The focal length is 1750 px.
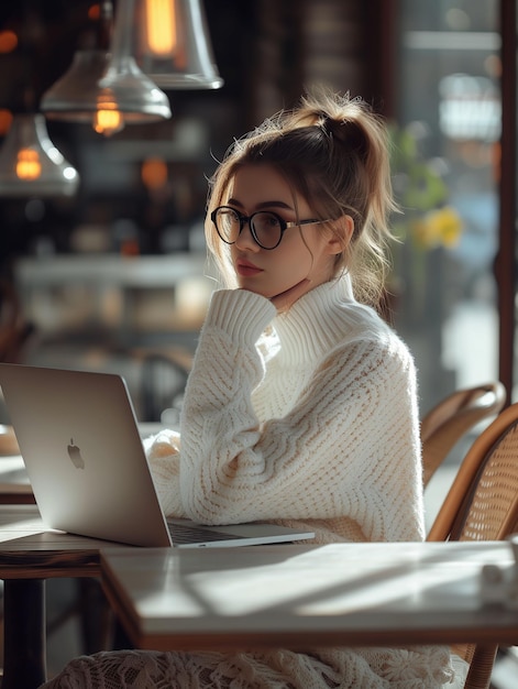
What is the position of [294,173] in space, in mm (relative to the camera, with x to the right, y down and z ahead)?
(51, -247, 2528)

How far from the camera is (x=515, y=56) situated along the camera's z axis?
5.96 meters

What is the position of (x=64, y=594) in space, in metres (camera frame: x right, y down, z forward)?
(-0.69, 0.89, 6.22)

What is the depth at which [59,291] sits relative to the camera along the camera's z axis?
12180mm

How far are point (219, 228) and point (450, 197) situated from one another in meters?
4.98

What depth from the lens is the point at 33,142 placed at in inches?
191

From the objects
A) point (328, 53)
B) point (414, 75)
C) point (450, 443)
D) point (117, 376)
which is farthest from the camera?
point (328, 53)

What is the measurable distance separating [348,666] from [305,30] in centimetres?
854

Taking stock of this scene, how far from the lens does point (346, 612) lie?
5.30ft

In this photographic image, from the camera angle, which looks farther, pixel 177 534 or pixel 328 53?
pixel 328 53

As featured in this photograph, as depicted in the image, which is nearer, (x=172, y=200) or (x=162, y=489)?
(x=162, y=489)

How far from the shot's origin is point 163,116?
154 inches

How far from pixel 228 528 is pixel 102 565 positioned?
0.40 m

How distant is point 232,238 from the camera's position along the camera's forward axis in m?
2.57

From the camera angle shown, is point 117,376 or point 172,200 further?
point 172,200

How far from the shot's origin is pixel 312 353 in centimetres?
256

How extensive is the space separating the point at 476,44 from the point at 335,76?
2882 millimetres

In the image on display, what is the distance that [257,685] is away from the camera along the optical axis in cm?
201

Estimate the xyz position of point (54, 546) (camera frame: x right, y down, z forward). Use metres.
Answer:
(-0.26, 0.26, 2.22)

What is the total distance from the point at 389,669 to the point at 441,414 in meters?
1.03

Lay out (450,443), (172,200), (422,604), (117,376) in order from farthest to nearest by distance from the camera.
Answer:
(172,200) > (450,443) > (117,376) > (422,604)

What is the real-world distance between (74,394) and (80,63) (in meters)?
2.04

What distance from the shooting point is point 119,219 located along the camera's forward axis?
13.0 metres
